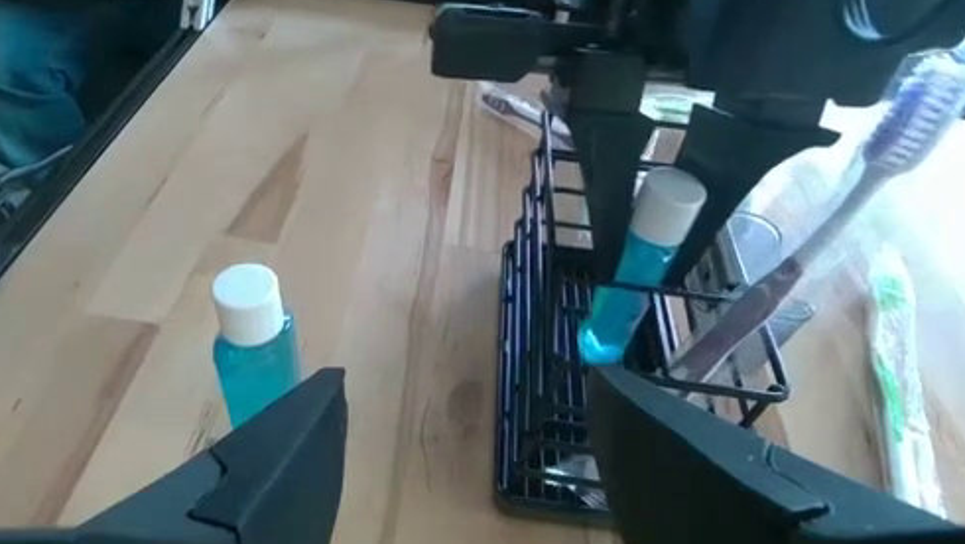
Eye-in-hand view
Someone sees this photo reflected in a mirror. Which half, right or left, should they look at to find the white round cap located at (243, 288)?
Right
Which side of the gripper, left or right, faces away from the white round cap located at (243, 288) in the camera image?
Right
